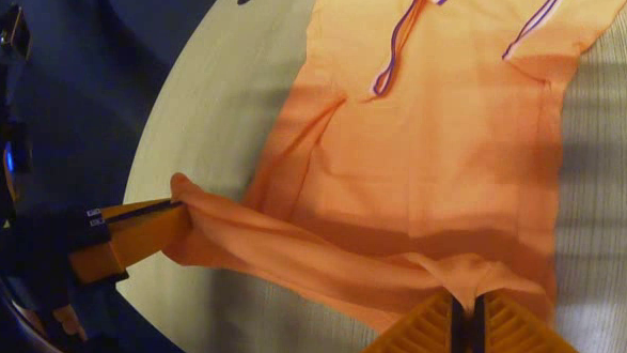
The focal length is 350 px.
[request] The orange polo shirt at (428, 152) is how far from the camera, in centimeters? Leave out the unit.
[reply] 24.4
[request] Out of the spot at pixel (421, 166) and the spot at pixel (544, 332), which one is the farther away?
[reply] spot at pixel (421, 166)
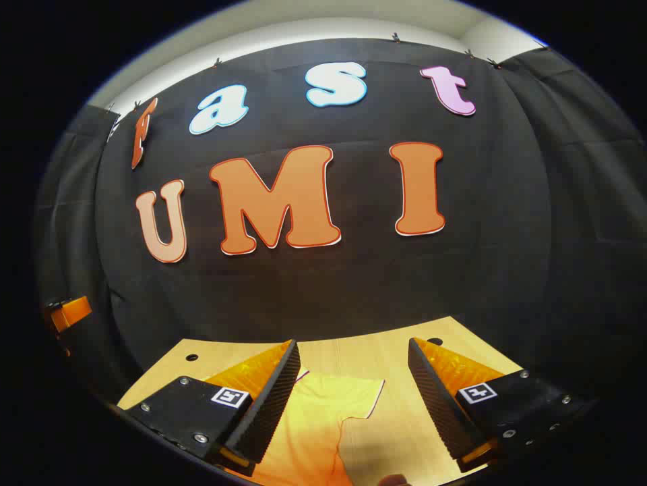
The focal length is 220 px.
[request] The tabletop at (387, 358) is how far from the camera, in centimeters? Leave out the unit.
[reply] 51.3
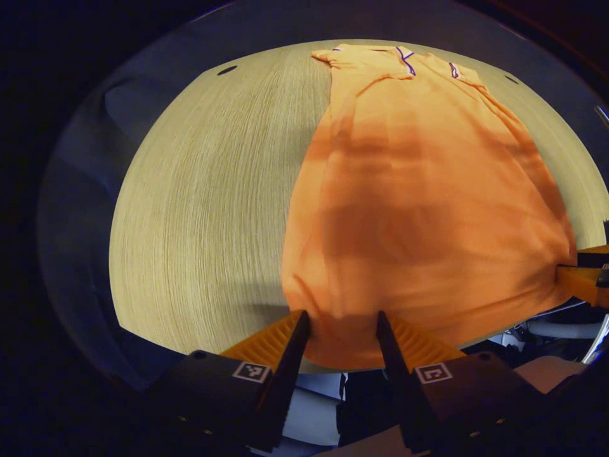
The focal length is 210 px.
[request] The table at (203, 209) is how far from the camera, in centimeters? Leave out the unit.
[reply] 19.8
